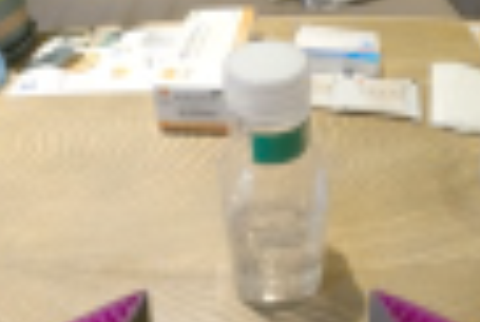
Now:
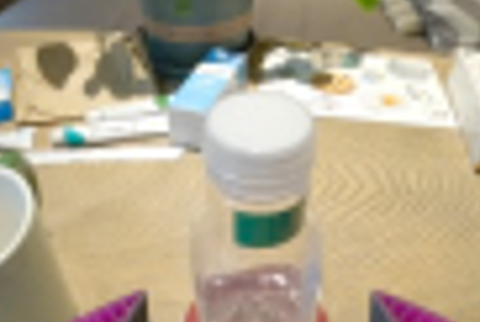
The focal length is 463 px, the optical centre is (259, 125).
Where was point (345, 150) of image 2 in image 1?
[51, 122]
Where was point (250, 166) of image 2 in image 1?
moved
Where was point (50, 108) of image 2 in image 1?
out of view
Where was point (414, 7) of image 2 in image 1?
out of view
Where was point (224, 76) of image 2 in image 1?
out of view
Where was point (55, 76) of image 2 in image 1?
out of view
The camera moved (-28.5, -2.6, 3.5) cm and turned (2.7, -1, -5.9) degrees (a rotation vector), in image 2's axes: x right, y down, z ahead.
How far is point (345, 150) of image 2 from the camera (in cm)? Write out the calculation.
Same point in image 1: (51, 122)
Lens distortion: too large to triangulate
Depth by eye ≈ 41.4 cm
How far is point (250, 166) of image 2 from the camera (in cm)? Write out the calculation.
Same point in image 1: it moved, so can't triangulate
Depth by eye ≈ 14.6 cm
